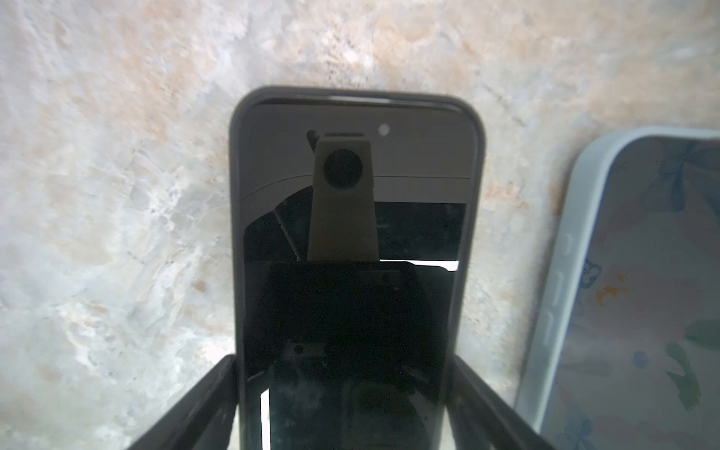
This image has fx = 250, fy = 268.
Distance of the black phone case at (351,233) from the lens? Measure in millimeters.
79
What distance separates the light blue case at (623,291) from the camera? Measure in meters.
0.093
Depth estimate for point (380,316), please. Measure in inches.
3.3
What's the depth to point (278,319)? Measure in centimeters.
8.3
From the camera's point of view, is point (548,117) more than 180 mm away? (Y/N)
N
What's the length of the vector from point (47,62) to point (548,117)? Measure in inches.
6.4
